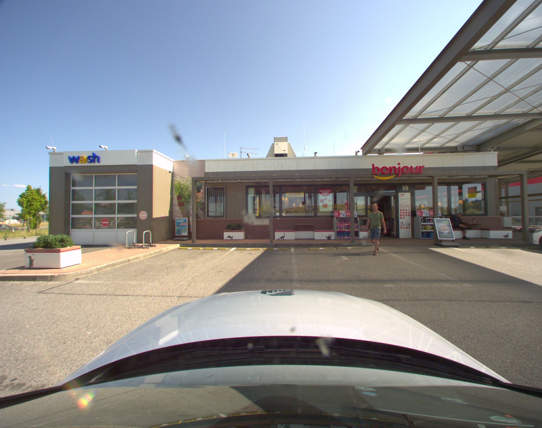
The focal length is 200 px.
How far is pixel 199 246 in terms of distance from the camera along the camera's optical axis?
921 centimetres

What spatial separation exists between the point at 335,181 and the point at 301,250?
15.6 feet

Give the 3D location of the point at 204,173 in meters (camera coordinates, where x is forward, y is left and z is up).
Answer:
(11.23, 3.90, 2.13)

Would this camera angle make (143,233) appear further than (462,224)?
No

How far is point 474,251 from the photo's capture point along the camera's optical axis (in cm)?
725

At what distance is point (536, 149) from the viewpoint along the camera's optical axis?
45.6ft

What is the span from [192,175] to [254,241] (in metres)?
5.22

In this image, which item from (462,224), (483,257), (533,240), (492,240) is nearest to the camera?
(483,257)

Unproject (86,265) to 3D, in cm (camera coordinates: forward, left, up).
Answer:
(547, 508, -140)

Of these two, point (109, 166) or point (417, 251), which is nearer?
point (417, 251)

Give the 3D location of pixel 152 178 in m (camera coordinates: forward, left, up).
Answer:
(9.56, 5.76, 1.60)

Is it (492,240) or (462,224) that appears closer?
(492,240)

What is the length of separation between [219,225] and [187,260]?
15.0 ft

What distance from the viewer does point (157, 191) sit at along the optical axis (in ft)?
32.8

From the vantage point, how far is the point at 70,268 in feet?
16.7

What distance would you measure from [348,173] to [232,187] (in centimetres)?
628

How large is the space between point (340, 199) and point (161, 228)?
1390cm

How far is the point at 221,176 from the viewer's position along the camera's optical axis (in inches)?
376

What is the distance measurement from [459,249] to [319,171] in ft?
21.8

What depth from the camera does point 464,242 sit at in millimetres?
8755

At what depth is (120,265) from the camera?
5891 mm

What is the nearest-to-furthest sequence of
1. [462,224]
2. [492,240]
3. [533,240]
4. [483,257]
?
[483,257]
[533,240]
[492,240]
[462,224]

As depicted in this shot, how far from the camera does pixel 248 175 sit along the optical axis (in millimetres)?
11123
